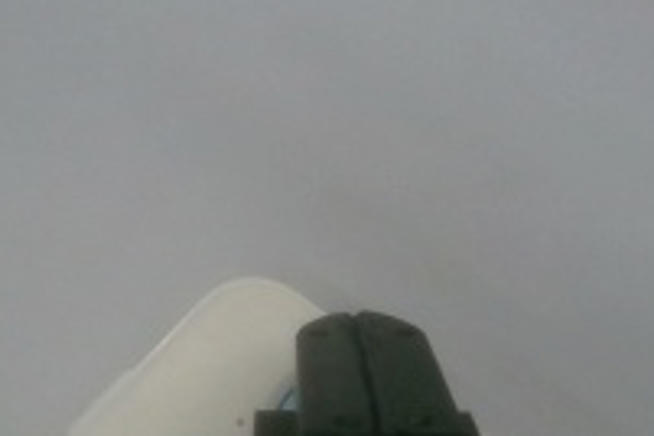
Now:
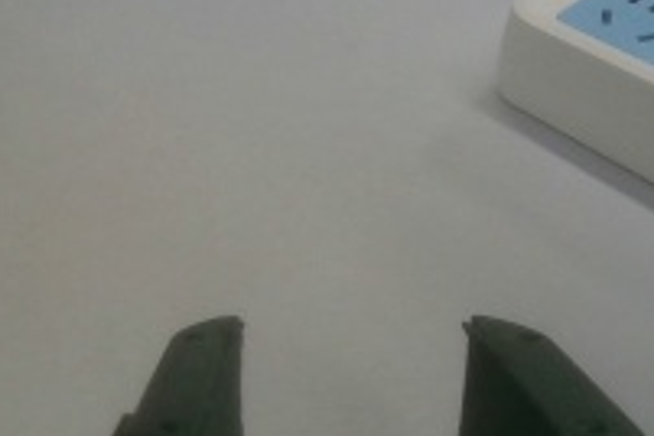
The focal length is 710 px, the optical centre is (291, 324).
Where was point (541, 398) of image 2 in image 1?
on the gripper
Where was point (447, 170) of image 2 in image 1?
out of view
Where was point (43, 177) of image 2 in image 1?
out of view
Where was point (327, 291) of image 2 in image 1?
out of view
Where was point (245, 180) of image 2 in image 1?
out of view
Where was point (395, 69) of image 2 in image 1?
out of view
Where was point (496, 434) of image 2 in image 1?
on the gripper
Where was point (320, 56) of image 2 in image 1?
out of view
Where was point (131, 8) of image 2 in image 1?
out of view
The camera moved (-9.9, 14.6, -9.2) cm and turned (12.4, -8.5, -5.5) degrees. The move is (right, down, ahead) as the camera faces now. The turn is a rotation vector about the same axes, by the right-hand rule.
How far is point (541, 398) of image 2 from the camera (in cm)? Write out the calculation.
In image 1: it moves with the camera, so can't triangulate
Depth by eye ≈ 7.8 cm
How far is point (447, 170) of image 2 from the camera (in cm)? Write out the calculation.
In image 1: out of view, so can't triangulate
Depth by eye ≈ 20.3 cm
